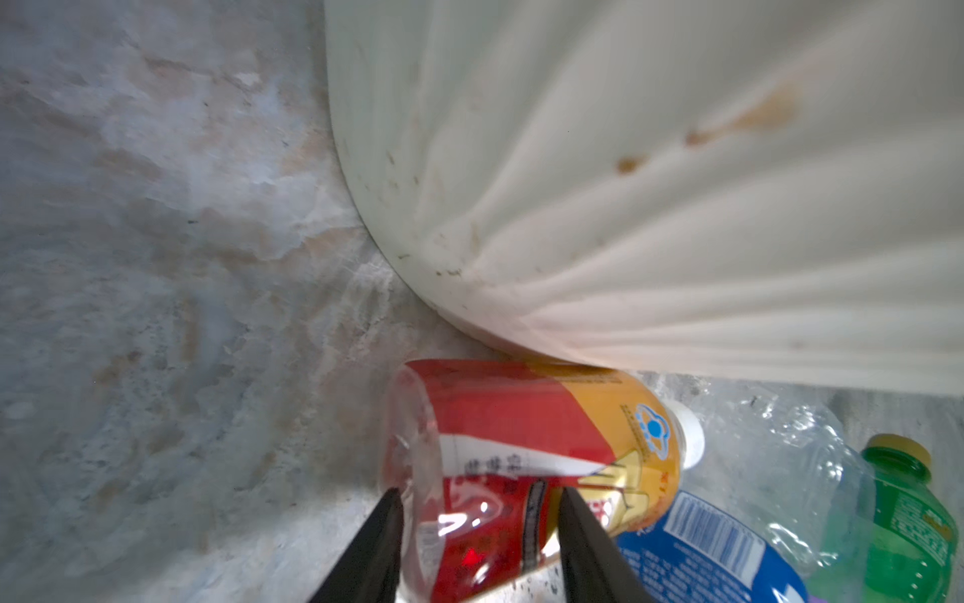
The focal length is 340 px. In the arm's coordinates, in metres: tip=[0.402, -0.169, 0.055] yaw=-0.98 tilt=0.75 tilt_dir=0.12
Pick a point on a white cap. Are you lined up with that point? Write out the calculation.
White cap: pixel (694, 440)
Where the gripper would land if it went straight down: (472, 506)
Offset right in the picture: about 0.098 m
Offset up in the picture: about 0.009 m
Picture right, in the arm's axes = (cos(yaw), sin(yaw)) = (cos(-0.98), sin(-0.98)) = (0.557, -0.830)
Picture up, in the arm's axes = (-sin(yaw), cos(yaw)) = (0.830, 0.557)
Move = offset right * picture right + offset up * picture up = 0.098 * (0.557, -0.830) + 0.009 * (0.830, 0.557) = (0.062, -0.076) m
Target = tip + move = (0.402, -0.169) + (0.062, -0.076) = (0.464, -0.245) m
Length of the move = sqrt(0.062^2 + (-0.076)^2) = 0.098 m
Lined up (within 0.02 m)? 0.098 >= 0.02, so no
